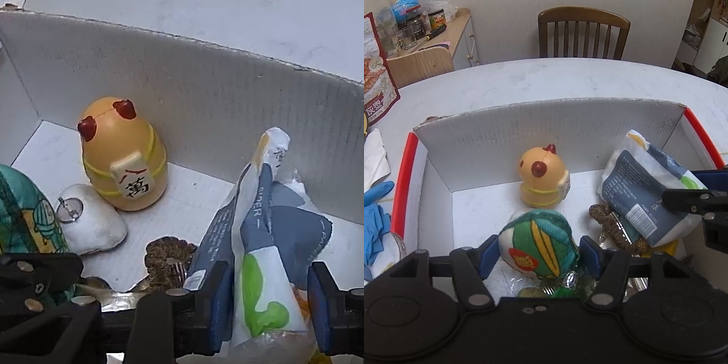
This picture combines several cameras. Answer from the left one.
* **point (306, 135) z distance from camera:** 198 millimeters
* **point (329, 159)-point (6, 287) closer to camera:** point (6, 287)
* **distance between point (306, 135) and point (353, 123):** 28 millimeters
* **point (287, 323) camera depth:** 114 millimeters
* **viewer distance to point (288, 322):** 115 millimeters
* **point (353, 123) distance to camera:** 174 millimeters
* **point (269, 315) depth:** 116 millimeters
